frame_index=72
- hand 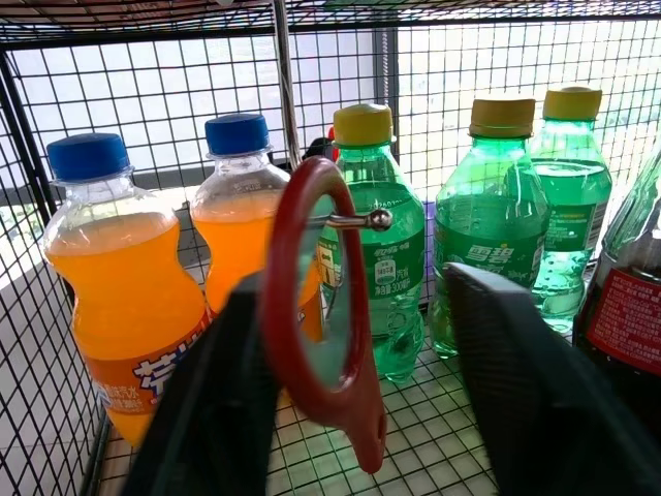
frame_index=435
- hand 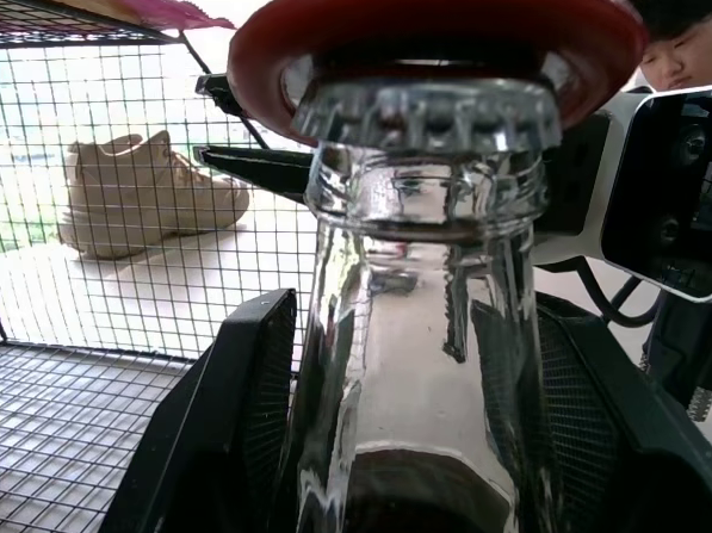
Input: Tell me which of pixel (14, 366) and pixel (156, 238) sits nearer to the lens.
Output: pixel (14, 366)
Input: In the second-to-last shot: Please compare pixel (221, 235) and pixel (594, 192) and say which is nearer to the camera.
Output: pixel (221, 235)
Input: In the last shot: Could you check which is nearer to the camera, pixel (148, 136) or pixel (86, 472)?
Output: pixel (86, 472)
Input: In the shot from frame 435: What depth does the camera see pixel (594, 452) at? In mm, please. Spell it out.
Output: sixty-two millimetres
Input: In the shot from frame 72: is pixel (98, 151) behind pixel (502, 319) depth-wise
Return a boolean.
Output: true
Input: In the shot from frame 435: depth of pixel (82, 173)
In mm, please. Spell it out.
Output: four hundred eighty millimetres
